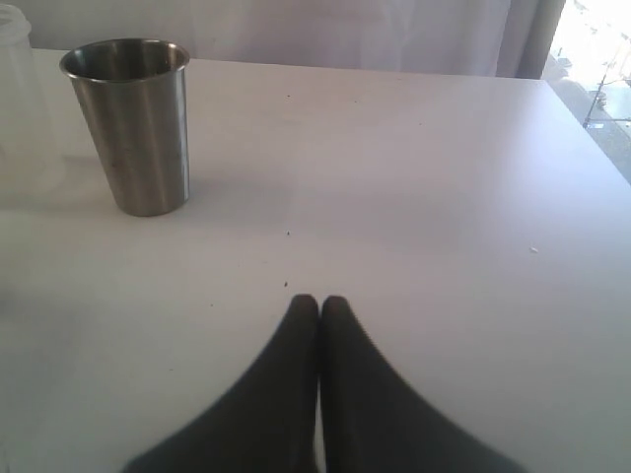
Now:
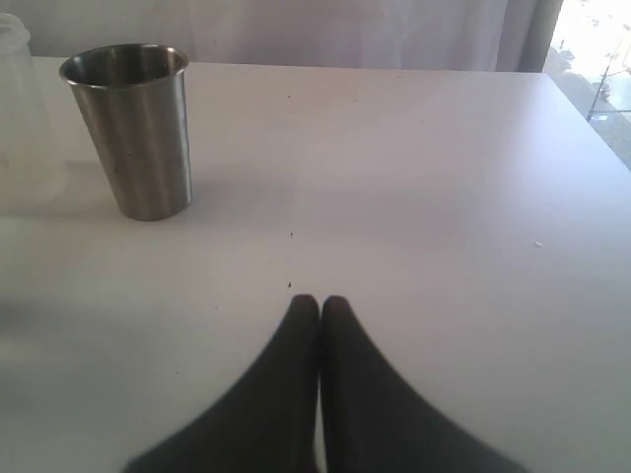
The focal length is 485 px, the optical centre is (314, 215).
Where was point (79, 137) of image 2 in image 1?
[77, 131]
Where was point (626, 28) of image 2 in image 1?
[624, 37]
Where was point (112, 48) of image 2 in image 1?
[114, 42]
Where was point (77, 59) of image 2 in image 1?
[78, 52]
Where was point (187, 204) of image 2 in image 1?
[185, 201]
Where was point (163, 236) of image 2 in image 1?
[159, 232]
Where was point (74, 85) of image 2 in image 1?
[74, 78]
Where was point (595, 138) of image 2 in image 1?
[593, 146]
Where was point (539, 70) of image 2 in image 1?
[538, 77]
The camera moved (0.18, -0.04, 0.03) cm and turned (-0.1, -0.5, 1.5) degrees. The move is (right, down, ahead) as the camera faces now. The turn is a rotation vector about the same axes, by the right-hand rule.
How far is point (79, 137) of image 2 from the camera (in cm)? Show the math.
In image 1: (77, 131)
Lens distortion: small
With the camera's turn undone = (77, 131) rotated by (0.1, 0.5, -1.5) degrees = (80, 137)
Parallax in x = 80 − 79 = 1 px, too small to triangulate
Estimated depth ≈ 53.8 cm
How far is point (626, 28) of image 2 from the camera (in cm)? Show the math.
In image 1: (624, 37)
Lens distortion: small
With the camera's turn undone = (624, 37) rotated by (0.1, 0.5, -1.5) degrees = (625, 27)
Parallax in x = 625 − 626 = -1 px, too small to triangulate
Estimated depth ≈ 169.9 cm
